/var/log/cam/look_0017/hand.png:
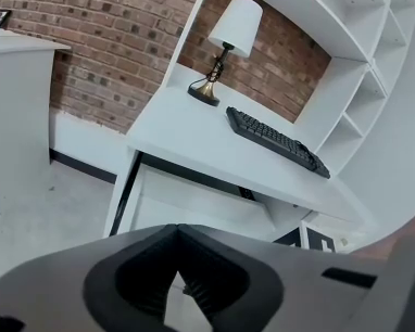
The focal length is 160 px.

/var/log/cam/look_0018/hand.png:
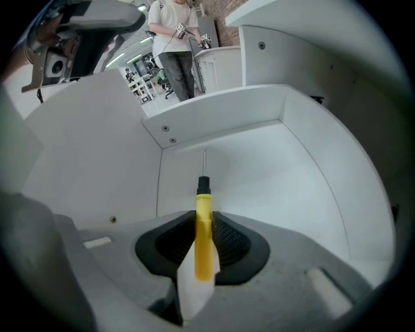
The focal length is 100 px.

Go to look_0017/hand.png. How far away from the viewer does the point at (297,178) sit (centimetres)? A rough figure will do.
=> Roughly 37 cm.
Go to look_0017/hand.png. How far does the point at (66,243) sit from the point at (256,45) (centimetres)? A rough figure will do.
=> Roughly 134 cm.
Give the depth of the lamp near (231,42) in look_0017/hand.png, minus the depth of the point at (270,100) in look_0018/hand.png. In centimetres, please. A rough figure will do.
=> 28 cm.
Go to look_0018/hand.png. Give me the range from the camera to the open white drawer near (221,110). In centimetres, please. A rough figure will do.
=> Roughly 16 cm.
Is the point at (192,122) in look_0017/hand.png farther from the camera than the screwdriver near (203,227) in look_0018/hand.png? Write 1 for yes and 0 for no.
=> 1
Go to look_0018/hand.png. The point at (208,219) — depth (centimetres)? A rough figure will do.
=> Roughly 10 cm.
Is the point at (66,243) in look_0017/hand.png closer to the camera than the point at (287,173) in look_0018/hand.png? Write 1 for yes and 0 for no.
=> 0
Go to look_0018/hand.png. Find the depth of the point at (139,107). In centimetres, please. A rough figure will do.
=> Roughly 15 cm.
